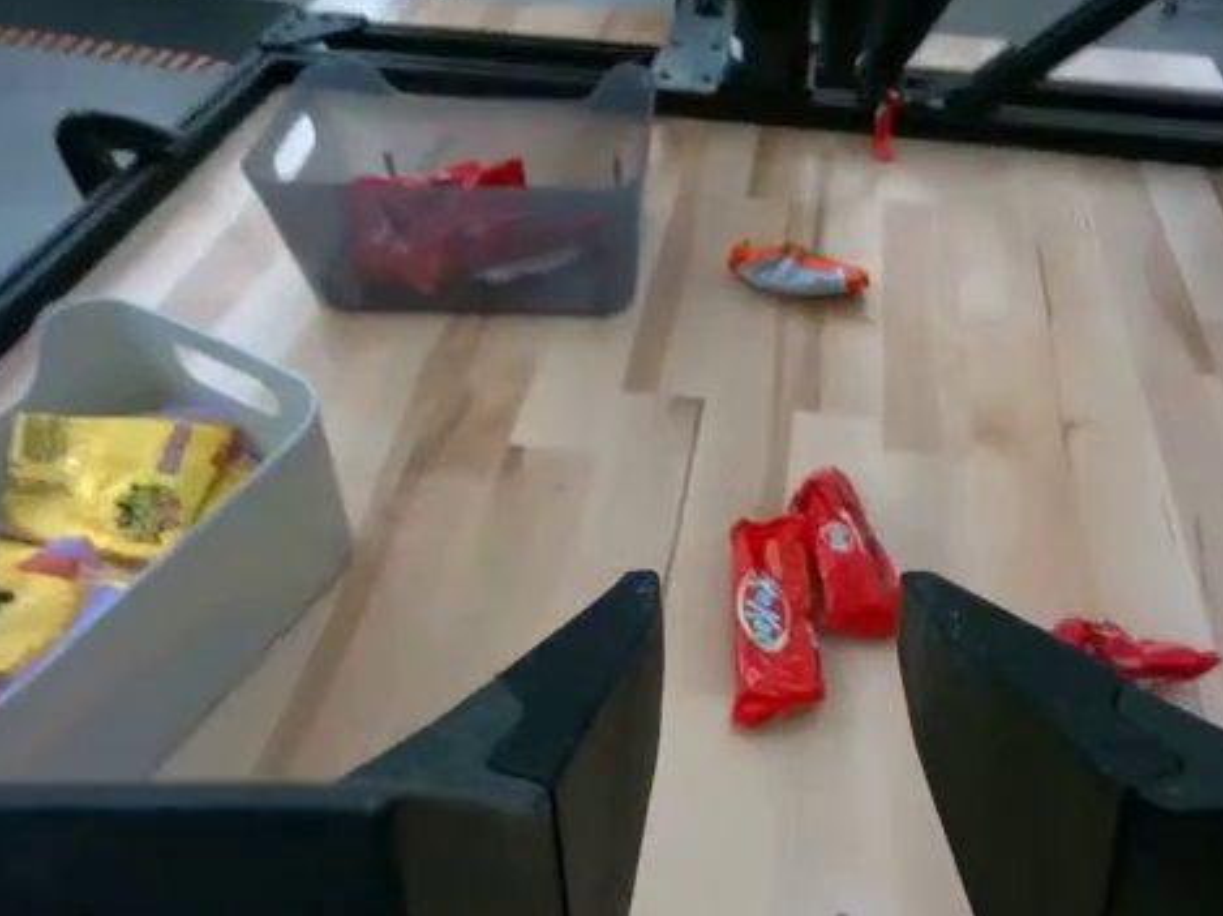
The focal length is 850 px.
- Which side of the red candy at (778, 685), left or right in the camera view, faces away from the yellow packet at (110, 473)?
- right
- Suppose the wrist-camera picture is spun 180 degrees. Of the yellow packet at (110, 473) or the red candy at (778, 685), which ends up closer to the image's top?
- the red candy
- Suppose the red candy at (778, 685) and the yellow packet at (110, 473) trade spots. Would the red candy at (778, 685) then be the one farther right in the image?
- no
